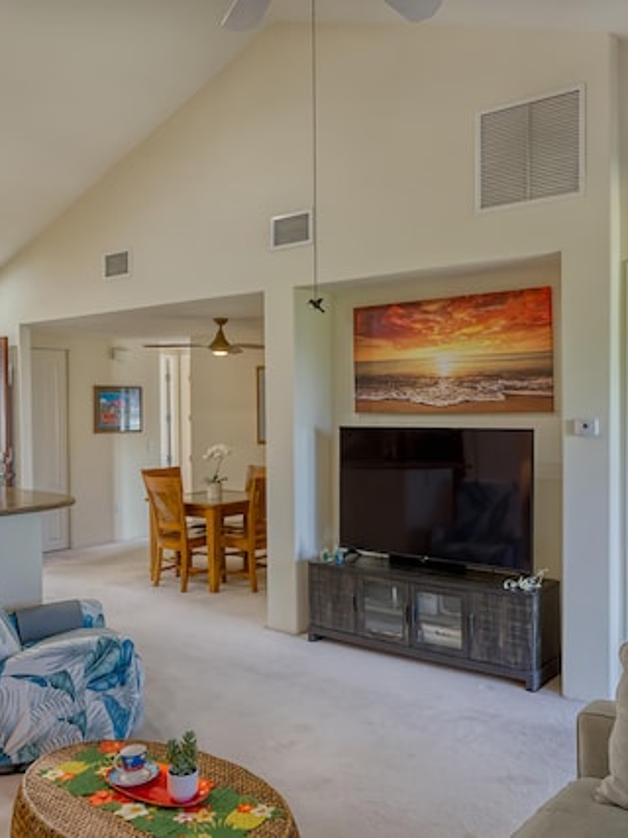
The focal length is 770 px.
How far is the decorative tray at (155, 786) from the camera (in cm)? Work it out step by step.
Opposite edges: (109, 780), (205, 800)
Actual span ≈ 28.9 cm
Span in the image = √((205 − 109)² + (800 − 780)²) = 98 px
Distance = focal length × actual span ÷ span in the image = 770 × 28.9 ÷ 98 = 227.1 cm
